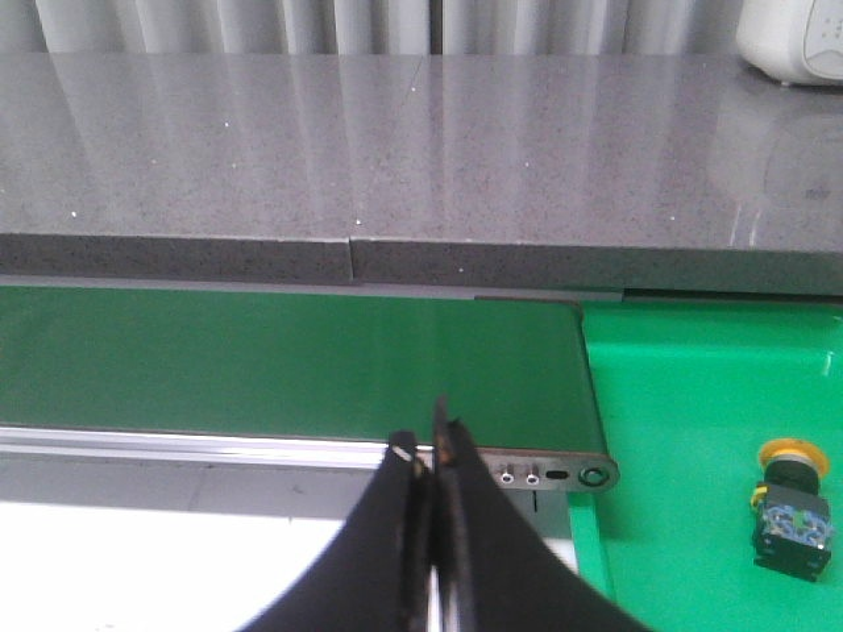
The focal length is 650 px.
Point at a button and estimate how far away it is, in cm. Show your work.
Pixel: (790, 506)
Opposite edges: (787, 438), (795, 576)
Size in the image = √((795 - 787)² + (576 - 438)²) = 138 px
Actual size ≈ 8.2 cm
Depth = focal length · actual size / size in the image = 650 · 8.2 / 138 = 38.6 cm
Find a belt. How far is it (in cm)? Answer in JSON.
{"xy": [291, 362], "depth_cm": 42.9}
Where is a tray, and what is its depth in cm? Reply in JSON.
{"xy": [698, 396], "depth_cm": 49.5}
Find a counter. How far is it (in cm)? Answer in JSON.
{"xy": [397, 146], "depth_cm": 70.3}
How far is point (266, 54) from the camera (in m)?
1.082
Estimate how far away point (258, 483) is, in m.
0.436
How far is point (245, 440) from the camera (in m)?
0.376
